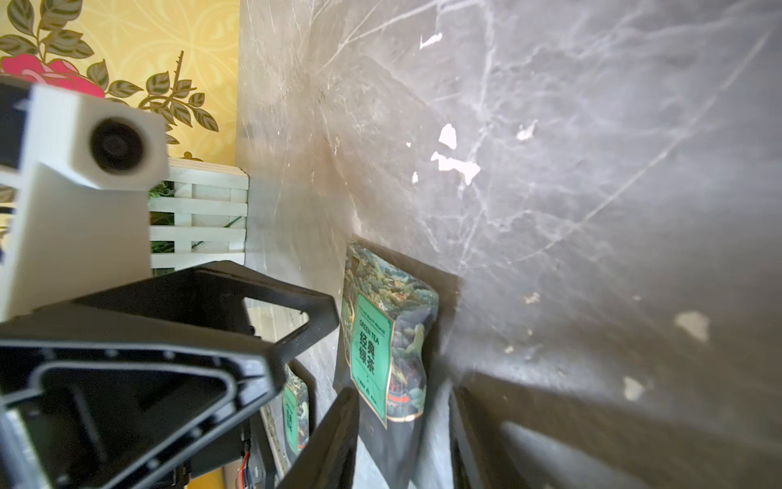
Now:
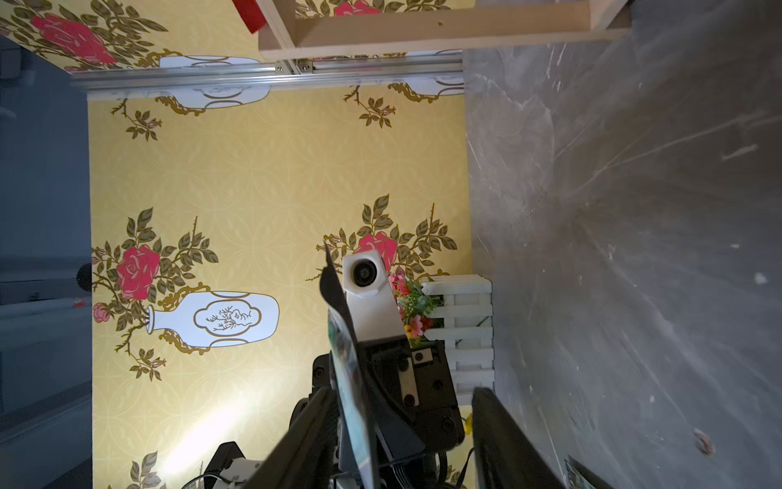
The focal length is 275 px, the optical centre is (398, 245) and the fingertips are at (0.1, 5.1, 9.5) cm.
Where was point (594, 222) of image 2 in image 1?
[330, 110]
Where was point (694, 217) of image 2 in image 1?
[392, 111]
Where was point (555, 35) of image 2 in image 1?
out of view
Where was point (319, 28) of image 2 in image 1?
out of view
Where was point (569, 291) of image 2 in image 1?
[303, 189]
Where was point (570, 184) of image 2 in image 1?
[319, 58]
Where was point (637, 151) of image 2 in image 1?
[371, 25]
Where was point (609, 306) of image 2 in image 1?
[326, 204]
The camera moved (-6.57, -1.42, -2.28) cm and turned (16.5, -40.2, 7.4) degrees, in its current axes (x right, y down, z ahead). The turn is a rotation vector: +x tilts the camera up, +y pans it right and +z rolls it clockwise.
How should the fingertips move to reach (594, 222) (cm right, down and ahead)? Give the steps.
In image 1: (330, 110)
Lens distortion: small
Corrected for the turn = (330, 110) rotated by (-16.5, 40.2, -7.4) degrees = (520, 192)
Parallax in x = 520 − 594 = -74 px
Pixels from centre = 520 − 398 = 122 px
Depth = (focal length × move right − pixels from centre × move ahead) ÷ parallax = (275 × (-6.57) − 122 × (-2.28)) ÷ (-74) = (-1806.75 − (-278.16)) ÷ (-74) = -1528.59 ÷ (-74) = 20.7 cm
Right of the camera = (x − centre x) × depth ÷ focal length = (594 − 398) × 20.7 ÷ 275 = 14.8 cm
Down from the camera = (y − centre y) × depth ÷ focal length = (222 − 245) × 20.7 ÷ 275 = -1.7 cm
Offset = (right, down, depth) − fingertips = (14.8, -1.7, 20.7) − (0.1, 5.1, 9.5) = (14.7, -6.8, 11.2) cm
Would the fingertips close on that exact spot? no
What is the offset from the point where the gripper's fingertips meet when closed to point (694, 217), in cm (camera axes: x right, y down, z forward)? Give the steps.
In image 1: (392, 111)
Lens distortion: small
Corrected for the turn = (392, 111) rotated by (-16.5, 40.2, -7.4) degrees = (592, 170)
Parallax in x = 592 − 694 = -102 px
Pixels from centre = 592 − 398 = 194 px
Depth = (focal length × move right − pixels from centre × move ahead) ÷ parallax = (275 × (-6.57) − 194 × (-2.28)) ÷ (-102) = (-1806.75 − (-442.32)) ÷ (-102) = -1364.43 ÷ (-102) = 13.4 cm
Right of the camera = (x − centre x) × depth ÷ focal length = (694 − 398) × 13.4 ÷ 275 = 14.4 cm
Down from the camera = (y − centre y) × depth ÷ focal length = (217 − 245) × 13.4 ÷ 275 = -1.4 cm
Offset = (right, down, depth) − fingertips = (14.4, -1.4, 13.4) − (0.1, 5.1, 9.5) = (14.3, -6.5, 3.9) cm
Would the fingertips close on that exact spot? no
